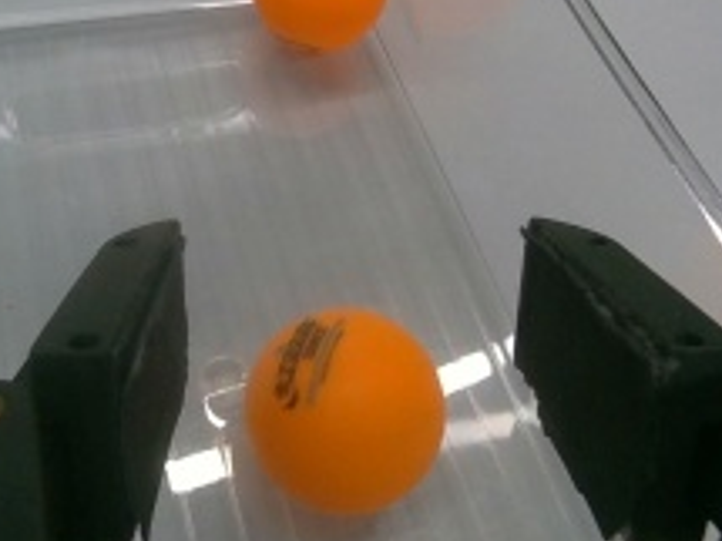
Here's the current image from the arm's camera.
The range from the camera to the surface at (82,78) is 20 cm.
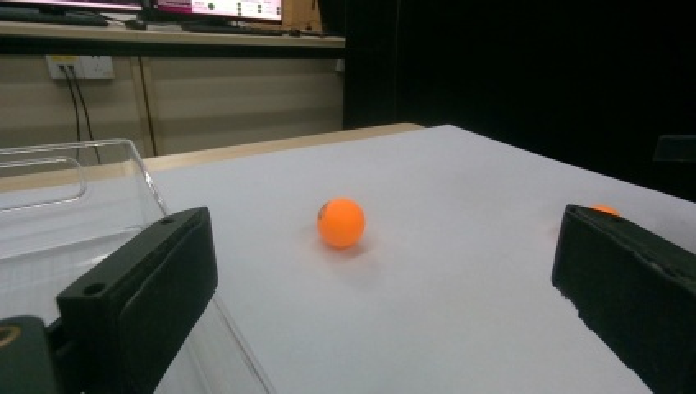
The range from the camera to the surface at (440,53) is 120 cm.
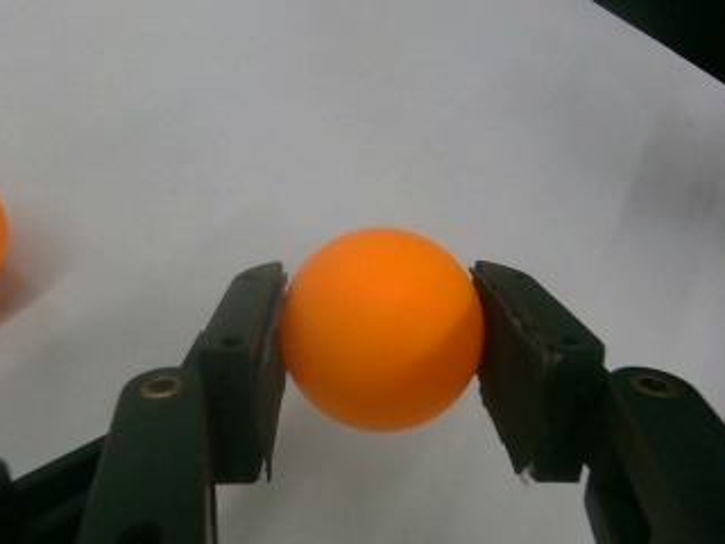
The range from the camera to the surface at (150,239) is 16 cm.
